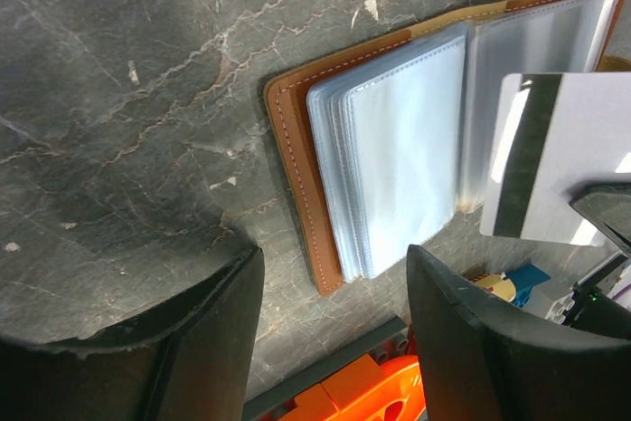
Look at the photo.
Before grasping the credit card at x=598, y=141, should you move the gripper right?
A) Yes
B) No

A) Yes

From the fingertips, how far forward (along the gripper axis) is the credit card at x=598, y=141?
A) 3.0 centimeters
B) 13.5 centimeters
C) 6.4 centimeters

A) 3.0 centimeters

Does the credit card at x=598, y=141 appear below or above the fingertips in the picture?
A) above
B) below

A) above

